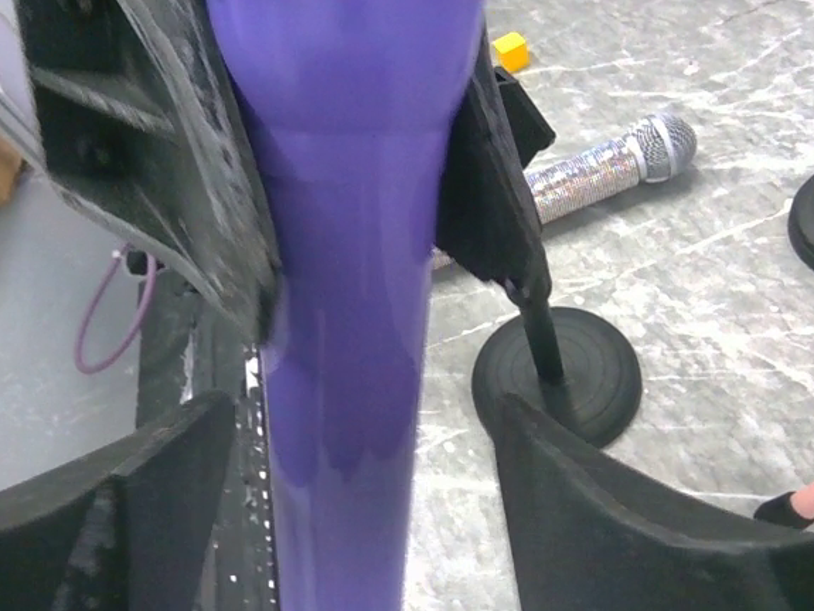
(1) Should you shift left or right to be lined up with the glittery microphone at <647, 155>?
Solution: Right!
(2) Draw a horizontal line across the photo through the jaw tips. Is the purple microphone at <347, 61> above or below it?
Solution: The purple microphone at <347, 61> appears above the jaw tips in the photo.
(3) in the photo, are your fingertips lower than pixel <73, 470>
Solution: No.
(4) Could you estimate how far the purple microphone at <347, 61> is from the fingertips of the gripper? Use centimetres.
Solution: About 8.4 cm straight-line.
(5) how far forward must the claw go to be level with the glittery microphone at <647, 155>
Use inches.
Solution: 12.0 in in the pointing direction.
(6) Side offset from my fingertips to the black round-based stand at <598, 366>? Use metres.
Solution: Roughly 0.144 m to the right for the black round-based stand at <598, 366>.
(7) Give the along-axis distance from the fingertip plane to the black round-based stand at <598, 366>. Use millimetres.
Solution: 155 mm ahead.
